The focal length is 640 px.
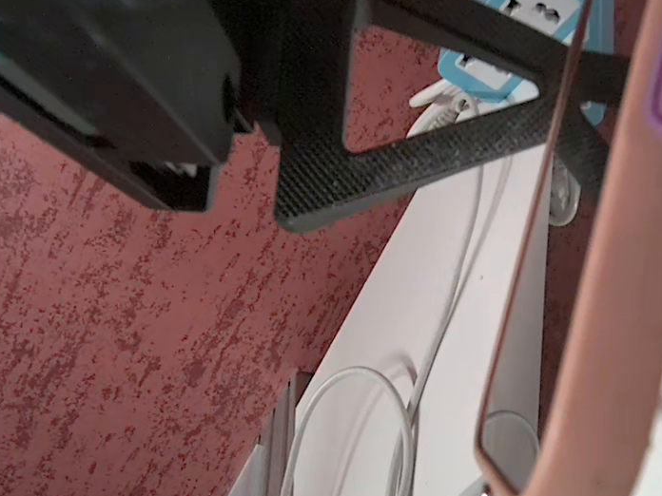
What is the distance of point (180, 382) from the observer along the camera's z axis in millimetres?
637

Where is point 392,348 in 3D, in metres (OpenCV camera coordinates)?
(0.041, 0.057, 0.392)

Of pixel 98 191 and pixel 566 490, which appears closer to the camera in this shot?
pixel 566 490

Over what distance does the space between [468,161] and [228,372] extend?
1.708ft

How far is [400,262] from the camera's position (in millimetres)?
453

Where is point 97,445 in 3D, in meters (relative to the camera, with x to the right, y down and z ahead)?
(-0.203, 0.171, 0.655)

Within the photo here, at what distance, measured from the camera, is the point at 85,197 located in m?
0.58

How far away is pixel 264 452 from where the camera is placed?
0.60m

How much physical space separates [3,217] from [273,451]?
0.28 m

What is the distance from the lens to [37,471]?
663mm

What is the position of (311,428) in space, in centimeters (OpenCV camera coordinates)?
(-0.9, 12.4, 48.3)

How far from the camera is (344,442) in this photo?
400mm

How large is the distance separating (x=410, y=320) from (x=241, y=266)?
0.818 feet

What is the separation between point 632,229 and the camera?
6.2cm

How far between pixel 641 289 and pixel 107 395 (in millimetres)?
631

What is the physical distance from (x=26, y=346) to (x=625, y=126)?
2.068ft

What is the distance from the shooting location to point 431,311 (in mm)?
357

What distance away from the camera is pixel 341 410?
0.43 m
